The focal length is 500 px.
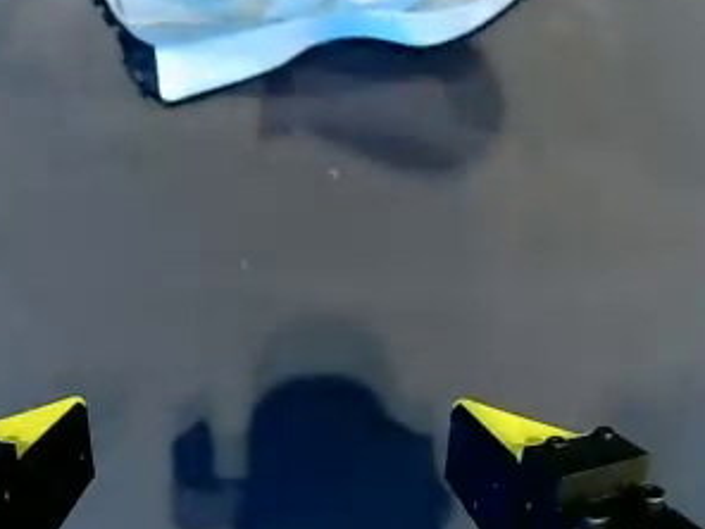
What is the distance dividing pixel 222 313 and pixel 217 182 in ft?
0.23

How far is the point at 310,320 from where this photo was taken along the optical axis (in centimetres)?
24.6

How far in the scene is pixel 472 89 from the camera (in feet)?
0.91

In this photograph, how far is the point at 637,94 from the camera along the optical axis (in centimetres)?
28.3

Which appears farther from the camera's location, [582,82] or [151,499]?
[582,82]

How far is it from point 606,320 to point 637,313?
0.02m

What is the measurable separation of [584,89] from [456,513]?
25.6 centimetres

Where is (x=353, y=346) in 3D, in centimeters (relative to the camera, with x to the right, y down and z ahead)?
(0.1, 4.0, 24.4)

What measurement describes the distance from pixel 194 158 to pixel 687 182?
30.8cm

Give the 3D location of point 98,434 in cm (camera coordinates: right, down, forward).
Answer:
(-12.8, 9.2, 22.7)

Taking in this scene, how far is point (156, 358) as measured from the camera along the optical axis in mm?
237

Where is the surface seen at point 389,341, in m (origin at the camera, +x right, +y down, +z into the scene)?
(0.019, 0.038, 0.245)

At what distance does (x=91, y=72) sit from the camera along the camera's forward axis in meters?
0.27

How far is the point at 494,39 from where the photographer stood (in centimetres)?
28.4

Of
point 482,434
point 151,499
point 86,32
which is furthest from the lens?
point 86,32

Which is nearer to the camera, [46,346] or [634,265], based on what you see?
[46,346]

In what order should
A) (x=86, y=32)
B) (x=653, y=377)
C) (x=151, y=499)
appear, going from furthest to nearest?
(x=86, y=32), (x=653, y=377), (x=151, y=499)

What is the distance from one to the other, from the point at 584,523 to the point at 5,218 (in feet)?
1.02

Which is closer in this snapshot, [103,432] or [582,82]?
[103,432]

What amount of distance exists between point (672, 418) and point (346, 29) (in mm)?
296

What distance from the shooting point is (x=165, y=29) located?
0.21 m

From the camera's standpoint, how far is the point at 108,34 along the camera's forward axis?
0.900 ft

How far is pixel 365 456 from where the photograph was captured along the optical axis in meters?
0.23
